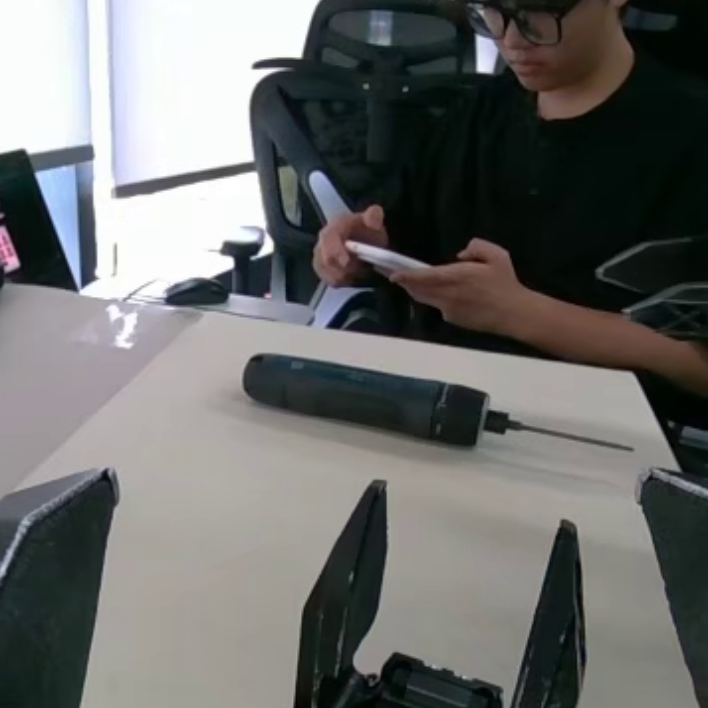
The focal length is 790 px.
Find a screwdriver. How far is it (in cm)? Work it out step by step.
Location: (427, 409)
Opposite edges: (244, 372), (631, 450)
Apparent span = sqrt((631 - 244)**2 + (450 - 372)**2) = 395 px
True span ~ 27.5 cm
Depth = focal length * true span / apparent span = 790 * 27.5 / 395 = 55.0 cm
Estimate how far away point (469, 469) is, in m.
0.497
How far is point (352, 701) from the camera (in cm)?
22.3
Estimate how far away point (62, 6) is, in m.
1.338
